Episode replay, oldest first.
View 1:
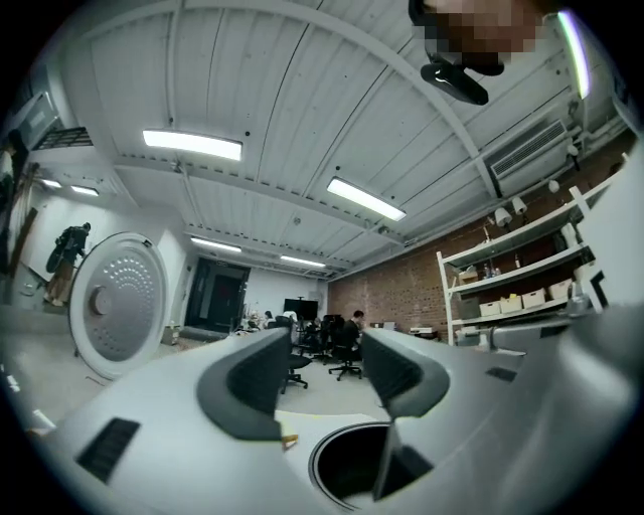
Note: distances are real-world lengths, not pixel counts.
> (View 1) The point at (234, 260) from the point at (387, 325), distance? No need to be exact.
437 cm
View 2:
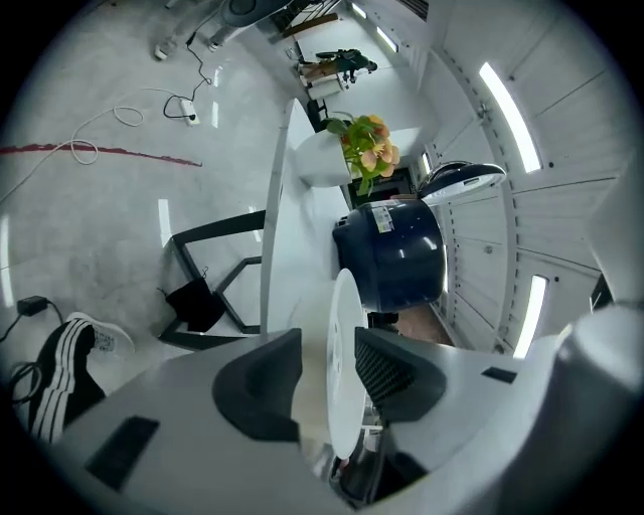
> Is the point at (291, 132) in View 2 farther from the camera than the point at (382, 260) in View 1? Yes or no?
no
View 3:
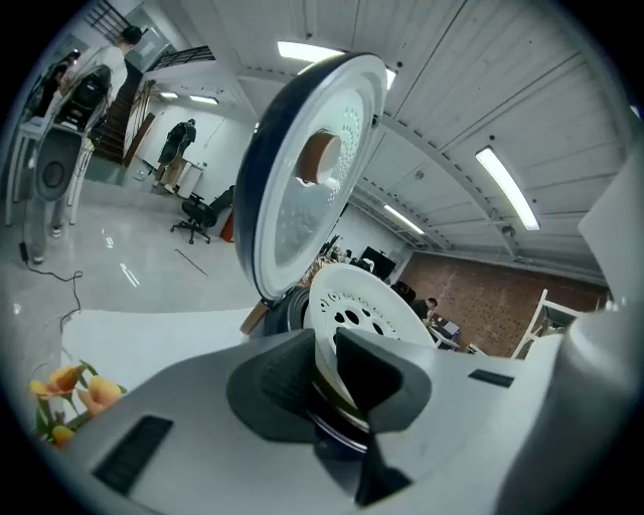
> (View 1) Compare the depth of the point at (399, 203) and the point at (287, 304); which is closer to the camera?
the point at (399, 203)
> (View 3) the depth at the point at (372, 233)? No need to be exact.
457 cm
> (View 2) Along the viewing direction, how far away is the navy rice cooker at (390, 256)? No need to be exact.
26 cm
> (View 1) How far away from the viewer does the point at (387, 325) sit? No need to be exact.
286 cm
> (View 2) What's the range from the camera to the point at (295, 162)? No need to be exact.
19 cm
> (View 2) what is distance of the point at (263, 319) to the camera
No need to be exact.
11 cm
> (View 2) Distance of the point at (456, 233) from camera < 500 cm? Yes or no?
yes
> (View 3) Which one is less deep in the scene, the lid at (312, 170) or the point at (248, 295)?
the lid at (312, 170)
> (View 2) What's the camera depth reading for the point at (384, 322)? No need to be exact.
293 cm
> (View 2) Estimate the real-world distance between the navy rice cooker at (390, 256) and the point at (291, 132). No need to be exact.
27 cm
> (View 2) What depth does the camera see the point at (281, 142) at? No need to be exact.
18 cm
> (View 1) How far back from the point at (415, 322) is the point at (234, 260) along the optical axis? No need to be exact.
151 cm
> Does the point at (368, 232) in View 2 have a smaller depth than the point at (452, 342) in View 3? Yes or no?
yes
